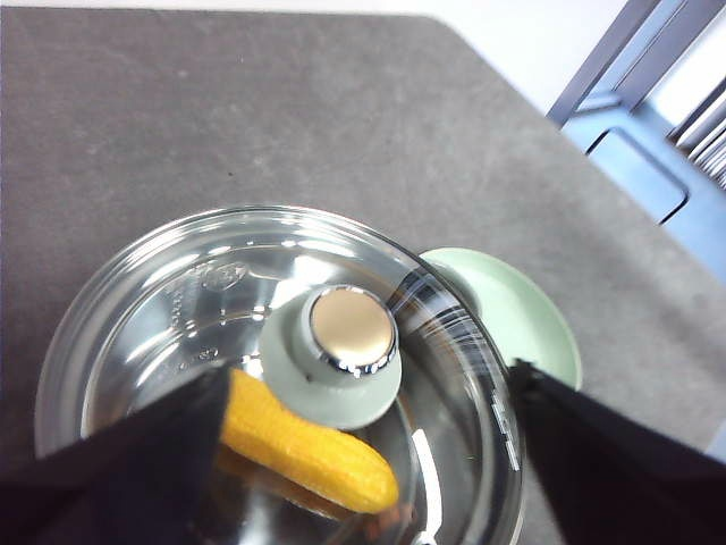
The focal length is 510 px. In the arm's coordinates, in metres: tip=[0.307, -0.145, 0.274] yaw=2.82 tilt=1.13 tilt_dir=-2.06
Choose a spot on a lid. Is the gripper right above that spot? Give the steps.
Lid: pixel (285, 365)
Going straight down, the gripper lands: below the picture
Offset right in the picture ≈ -0.010 m
Offset up in the picture ≈ 0.049 m
Picture right, in the arm's axes = (cos(yaw), sin(yaw)) = (cos(2.82), sin(2.82)) = (-0.949, 0.316)
Picture up, in the arm's axes = (-sin(yaw), cos(yaw)) = (-0.316, -0.949)
Move = offset right × picture right + offset up × picture up = -0.010 × (-0.949, 0.316) + 0.049 × (-0.316, -0.949) = (-0.006, -0.050) m
New position = tip + move = (0.307, -0.145) + (-0.006, -0.050) = (0.301, -0.195) m
Length of the move = √((-0.006)² + (-0.050)²) = 0.050 m
Lined up (within 0.02 m)? 0.050 ≥ 0.02, so no
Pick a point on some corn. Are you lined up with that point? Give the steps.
Corn: pixel (301, 443)
Going straight down, the gripper lands: below the picture
Offset right in the picture ≈ 0.016 m
Offset up in the picture ≈ 0.054 m
Picture right, in the arm's axes = (cos(yaw), sin(yaw)) = (cos(2.82), sin(2.82)) = (-0.949, 0.316)
Picture up, in the arm's axes = (-sin(yaw), cos(yaw)) = (-0.316, -0.949)
Move = offset right × picture right + offset up × picture up = 0.016 × (-0.949, 0.316) + 0.054 × (-0.316, -0.949) = (-0.032, -0.046) m
New position = tip + move = (0.307, -0.145) + (-0.032, -0.046) = (0.275, -0.191) m
Length of the move = √((-0.032)² + (-0.046)²) = 0.056 m
Lined up (within 0.02 m)? 0.056 ≥ 0.02, so no
